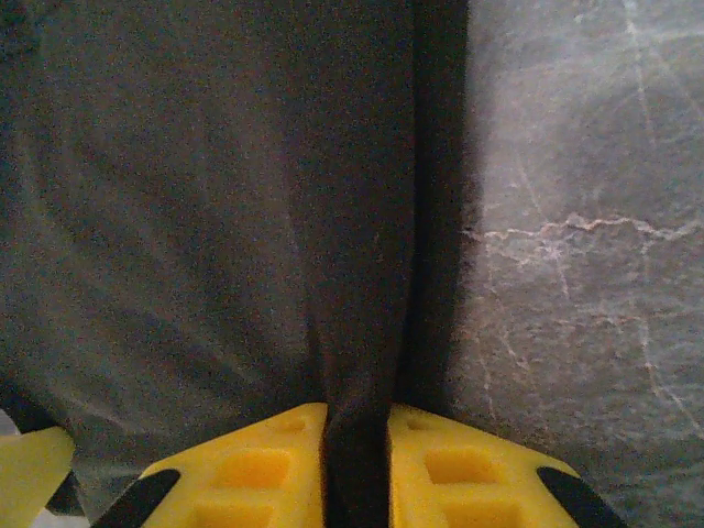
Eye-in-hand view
Q1. What's the z-distance of the spot at [359, 250] from the camera?
(A) 13 cm
(B) 8 cm
A1. B

Q2. How far does the spot at [473, 231] lie from the point of view of this shot?
(A) 8 cm
(B) 1 cm
(C) 3 cm
(D) 2 cm
A2. A

Q3. How much distance separates the camera from the spot at [349, 264]?
(A) 8 cm
(B) 12 cm
A3. A

Q4. Can you estimate how far the spot at [482, 249] is from the spot at [96, 117]?
(A) 11 cm
(B) 6 cm
A4. A

Q5. Find the distance between the spot at [482, 249] and the camera.
(A) 14 cm
(B) 8 cm
(C) 27 cm
(D) 52 cm
A5. B

